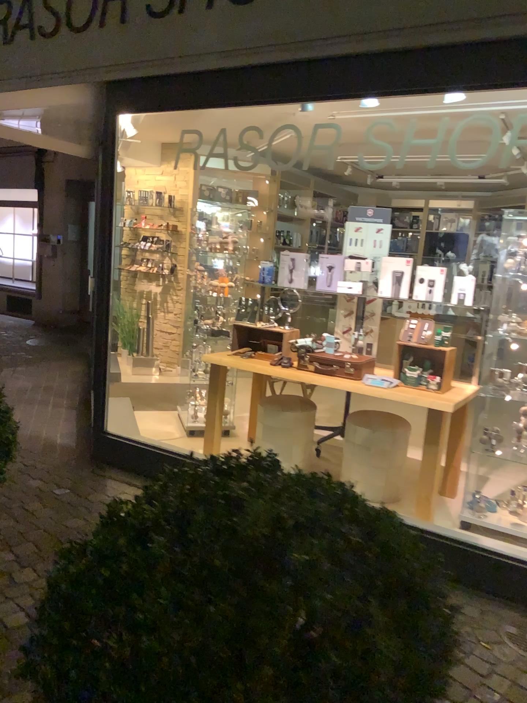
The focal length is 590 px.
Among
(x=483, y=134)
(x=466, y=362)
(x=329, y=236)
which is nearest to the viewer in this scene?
(x=483, y=134)

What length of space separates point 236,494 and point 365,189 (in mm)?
2160

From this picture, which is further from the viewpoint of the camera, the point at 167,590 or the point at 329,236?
the point at 329,236

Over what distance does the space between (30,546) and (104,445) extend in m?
1.21

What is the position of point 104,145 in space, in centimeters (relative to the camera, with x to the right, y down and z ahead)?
(-98, -123, 363)

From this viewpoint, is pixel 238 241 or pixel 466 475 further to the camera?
pixel 238 241

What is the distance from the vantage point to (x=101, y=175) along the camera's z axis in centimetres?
367

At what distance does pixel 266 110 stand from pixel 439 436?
85.0 inches

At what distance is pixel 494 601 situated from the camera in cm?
254

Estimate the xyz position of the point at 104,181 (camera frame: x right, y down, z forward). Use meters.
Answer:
(-0.99, -1.01, 3.66)

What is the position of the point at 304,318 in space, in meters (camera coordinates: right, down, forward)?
(0.31, -0.19, 4.37)

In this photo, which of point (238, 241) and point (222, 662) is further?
point (238, 241)

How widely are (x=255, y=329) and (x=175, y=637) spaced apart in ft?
10.6

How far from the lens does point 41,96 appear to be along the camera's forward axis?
387 centimetres

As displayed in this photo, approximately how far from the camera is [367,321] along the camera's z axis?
3873 mm

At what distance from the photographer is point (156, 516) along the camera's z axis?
1.12m

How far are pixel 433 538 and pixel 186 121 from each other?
2574mm

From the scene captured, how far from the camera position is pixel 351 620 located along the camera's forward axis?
1.03 meters

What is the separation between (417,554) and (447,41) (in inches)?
87.3

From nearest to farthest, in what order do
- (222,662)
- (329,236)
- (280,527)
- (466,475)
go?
(222,662), (280,527), (466,475), (329,236)

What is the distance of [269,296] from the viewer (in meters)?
4.10

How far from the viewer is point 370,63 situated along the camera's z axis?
106 inches

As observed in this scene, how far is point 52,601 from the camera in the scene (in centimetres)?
111
